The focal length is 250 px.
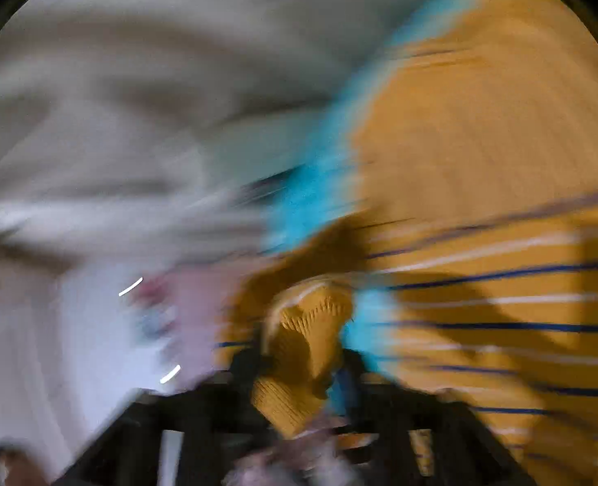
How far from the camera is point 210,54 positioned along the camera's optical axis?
0.899 feet

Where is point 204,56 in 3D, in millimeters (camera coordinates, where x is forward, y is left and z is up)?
(275, 136, 280)

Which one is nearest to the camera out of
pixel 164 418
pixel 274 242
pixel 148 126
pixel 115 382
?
pixel 164 418

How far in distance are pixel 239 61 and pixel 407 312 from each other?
411 mm

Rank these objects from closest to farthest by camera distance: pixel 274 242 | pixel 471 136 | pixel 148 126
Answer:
pixel 471 136 < pixel 148 126 < pixel 274 242

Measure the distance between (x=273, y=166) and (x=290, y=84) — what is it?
18.1 centimetres

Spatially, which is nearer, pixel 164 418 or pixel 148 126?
pixel 164 418

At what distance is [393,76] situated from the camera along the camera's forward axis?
242 mm

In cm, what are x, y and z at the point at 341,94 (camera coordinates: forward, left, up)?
(39.2, -7.6, 27.0)

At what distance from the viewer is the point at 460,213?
7.59 inches

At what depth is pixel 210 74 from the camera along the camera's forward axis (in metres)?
0.310

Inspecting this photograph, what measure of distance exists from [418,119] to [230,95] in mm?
303

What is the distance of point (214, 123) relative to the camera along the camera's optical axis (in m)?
0.430

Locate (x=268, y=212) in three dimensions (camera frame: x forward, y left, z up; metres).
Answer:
(0.725, 0.089, 0.090)

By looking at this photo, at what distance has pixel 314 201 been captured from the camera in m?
0.484

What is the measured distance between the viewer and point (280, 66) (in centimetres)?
31.8

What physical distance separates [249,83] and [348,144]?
191 millimetres

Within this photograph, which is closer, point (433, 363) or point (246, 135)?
point (433, 363)

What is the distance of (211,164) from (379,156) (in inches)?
11.49

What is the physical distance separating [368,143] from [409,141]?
0.251 ft

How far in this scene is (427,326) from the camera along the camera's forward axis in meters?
0.228

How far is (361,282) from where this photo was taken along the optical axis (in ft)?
1.107

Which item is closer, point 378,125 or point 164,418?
point 164,418
